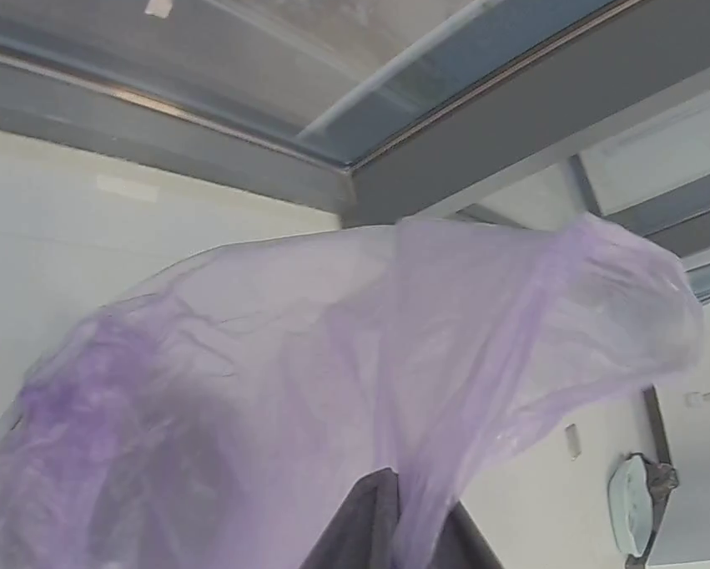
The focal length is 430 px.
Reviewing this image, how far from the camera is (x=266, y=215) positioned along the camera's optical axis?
0.73 metres

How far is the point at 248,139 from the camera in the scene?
679 millimetres

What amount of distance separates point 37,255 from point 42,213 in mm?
54

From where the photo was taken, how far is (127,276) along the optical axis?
531 millimetres

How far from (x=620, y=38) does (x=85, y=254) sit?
775 millimetres

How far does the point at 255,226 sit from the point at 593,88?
56.3 centimetres

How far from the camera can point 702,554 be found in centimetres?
128.3

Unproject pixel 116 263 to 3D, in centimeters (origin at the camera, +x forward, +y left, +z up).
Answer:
(52.4, 31.0, 2.4)

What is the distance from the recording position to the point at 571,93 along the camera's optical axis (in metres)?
0.54

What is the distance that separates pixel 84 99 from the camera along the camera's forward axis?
1.609 ft

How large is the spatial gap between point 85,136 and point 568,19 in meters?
0.69

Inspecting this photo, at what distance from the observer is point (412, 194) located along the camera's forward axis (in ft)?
2.39

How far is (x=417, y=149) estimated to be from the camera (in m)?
0.72

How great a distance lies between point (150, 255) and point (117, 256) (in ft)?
0.15

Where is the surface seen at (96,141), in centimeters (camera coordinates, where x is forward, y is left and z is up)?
(51.6, 35.0, 18.6)

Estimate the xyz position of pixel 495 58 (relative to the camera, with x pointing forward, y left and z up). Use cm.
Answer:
(58.8, -21.3, 34.5)

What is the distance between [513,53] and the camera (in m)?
0.58

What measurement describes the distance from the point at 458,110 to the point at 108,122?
53.0cm
